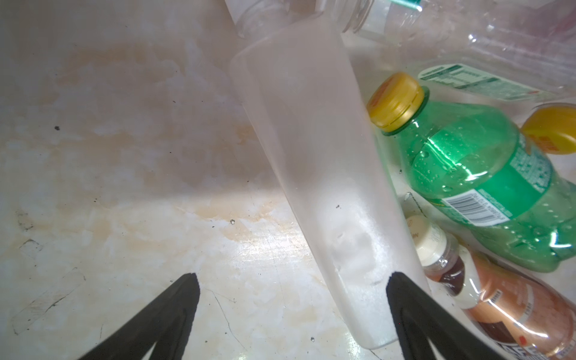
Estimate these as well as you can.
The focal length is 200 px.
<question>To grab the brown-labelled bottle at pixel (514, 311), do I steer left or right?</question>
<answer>right</answer>
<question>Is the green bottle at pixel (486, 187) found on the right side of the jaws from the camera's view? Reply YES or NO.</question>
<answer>YES</answer>
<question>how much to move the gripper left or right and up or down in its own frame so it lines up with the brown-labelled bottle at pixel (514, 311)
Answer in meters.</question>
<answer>right: 0.149m; down: 0.051m</answer>
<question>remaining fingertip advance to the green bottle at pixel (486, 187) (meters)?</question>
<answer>0.027m</answer>
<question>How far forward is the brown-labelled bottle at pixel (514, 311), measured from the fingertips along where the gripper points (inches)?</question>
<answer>0.7in</answer>
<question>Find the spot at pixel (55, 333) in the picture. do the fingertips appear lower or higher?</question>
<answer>higher</answer>
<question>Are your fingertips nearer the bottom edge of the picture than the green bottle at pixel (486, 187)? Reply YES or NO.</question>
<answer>YES</answer>
